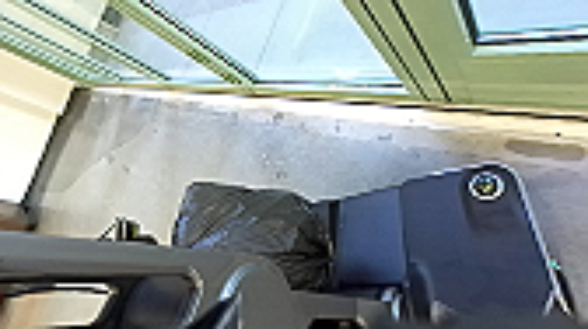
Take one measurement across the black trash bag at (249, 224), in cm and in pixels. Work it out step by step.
Physical size ≈ 31.9 cm
Edge pixels: (183, 200), (331, 255)
Apparent size = sqrt((331 - 183)^2 + (255 - 200)^2) = 158 px
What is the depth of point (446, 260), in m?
0.611
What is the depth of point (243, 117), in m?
1.576
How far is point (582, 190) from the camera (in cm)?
73.2
